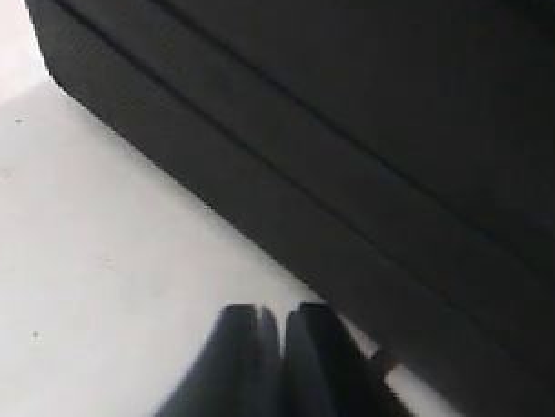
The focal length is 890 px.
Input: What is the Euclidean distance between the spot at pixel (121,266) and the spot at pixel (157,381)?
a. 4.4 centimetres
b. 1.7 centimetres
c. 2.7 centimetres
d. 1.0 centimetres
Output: a
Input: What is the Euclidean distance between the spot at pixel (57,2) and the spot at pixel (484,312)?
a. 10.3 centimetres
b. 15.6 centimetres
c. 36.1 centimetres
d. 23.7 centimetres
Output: b
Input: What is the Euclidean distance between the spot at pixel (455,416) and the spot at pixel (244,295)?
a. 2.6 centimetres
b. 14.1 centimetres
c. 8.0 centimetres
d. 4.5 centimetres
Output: c
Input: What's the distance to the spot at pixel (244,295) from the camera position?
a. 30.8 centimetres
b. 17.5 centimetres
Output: a
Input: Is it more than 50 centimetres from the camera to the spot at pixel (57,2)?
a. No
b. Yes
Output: a
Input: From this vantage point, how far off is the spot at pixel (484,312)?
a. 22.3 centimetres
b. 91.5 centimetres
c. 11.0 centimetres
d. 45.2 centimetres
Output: a
